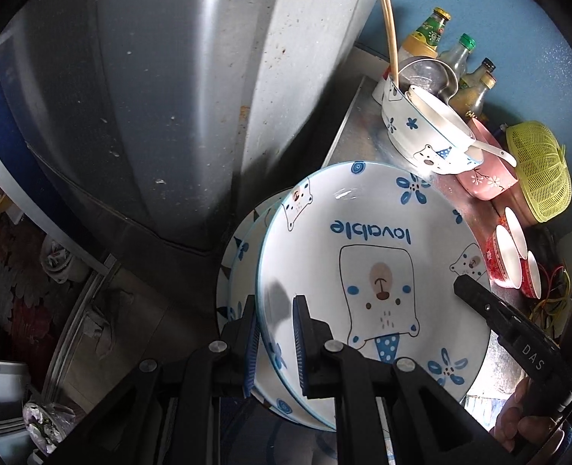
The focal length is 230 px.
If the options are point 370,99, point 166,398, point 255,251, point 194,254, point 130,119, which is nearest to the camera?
point 166,398

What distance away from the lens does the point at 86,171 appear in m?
0.147

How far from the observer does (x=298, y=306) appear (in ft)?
0.335

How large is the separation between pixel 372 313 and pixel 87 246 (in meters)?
0.918

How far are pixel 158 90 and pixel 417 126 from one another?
28.1 centimetres

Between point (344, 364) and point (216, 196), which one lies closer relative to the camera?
point (344, 364)

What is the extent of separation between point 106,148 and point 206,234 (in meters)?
0.098

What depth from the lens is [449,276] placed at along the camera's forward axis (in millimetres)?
160

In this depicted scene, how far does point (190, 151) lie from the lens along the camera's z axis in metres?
0.098

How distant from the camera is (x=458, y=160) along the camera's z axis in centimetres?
23.3

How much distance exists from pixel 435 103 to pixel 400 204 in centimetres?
26.7

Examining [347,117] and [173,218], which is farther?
[347,117]

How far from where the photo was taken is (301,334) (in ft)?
0.279

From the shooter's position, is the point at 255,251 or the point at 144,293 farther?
the point at 144,293

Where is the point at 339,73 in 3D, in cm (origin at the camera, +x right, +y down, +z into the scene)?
(11.2, -32.8, 39.3)

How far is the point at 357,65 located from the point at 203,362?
61.9cm

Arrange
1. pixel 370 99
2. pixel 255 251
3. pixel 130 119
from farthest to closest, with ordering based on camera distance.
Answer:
pixel 370 99
pixel 255 251
pixel 130 119

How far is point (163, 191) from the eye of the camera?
0.419ft

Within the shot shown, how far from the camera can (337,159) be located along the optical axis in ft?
0.881

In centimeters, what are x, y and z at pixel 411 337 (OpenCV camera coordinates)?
(9.2, 7.4, 13.9)

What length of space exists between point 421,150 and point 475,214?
0.206 meters

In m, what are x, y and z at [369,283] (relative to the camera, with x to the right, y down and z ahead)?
(0.058, 0.034, 0.151)

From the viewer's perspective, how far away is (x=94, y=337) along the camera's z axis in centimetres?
63.6
